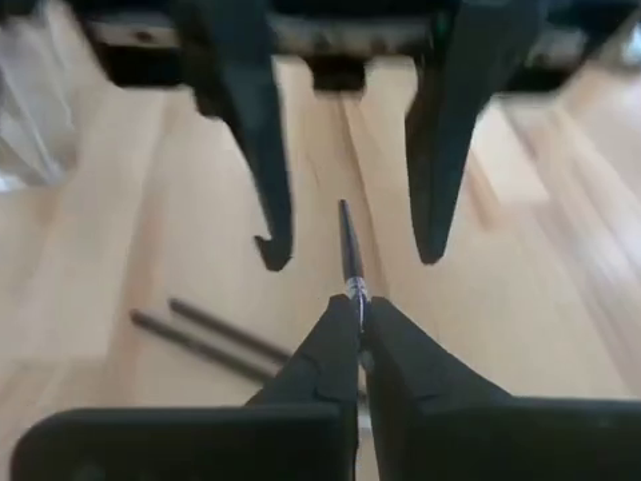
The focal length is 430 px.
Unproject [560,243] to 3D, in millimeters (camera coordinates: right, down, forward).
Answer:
(152, 2, 276)

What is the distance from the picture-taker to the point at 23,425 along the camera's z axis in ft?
0.566

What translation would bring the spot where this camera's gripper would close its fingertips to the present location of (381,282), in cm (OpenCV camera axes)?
(2.4, 0.4, 13.1)

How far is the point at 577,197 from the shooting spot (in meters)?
0.309

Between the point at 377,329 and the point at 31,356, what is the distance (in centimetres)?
17.9

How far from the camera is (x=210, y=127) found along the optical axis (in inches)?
12.33

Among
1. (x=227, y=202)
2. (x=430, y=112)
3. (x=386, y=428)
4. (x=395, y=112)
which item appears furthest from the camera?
(x=395, y=112)

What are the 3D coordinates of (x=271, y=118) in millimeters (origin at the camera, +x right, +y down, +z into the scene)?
(-14, -35, 125)

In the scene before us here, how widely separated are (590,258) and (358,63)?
0.681 feet

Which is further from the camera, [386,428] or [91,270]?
[91,270]

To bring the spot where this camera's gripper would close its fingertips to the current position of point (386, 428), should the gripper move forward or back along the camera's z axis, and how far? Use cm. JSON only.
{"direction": "back", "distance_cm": 3.3}

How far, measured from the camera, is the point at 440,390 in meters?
0.063

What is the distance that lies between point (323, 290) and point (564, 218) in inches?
7.02

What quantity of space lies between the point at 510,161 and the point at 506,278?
4.60 inches

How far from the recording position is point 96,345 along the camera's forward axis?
19.8 centimetres

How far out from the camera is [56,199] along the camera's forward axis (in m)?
0.252

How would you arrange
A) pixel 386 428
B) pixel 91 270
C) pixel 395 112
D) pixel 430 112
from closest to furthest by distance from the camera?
pixel 386 428 → pixel 430 112 → pixel 91 270 → pixel 395 112

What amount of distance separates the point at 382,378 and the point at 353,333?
1.0 cm

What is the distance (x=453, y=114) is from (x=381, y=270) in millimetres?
129

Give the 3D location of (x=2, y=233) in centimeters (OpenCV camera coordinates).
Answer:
(-17.3, -0.4, 23.2)

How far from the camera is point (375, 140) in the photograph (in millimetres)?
325

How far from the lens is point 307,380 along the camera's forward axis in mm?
65

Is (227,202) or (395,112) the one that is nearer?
(227,202)

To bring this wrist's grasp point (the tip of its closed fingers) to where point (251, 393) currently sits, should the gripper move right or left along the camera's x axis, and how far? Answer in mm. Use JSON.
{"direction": "left", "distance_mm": 40}

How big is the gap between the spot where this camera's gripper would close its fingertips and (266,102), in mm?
66

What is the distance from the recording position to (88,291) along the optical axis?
0.706 ft

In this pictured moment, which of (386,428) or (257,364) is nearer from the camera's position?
(386,428)
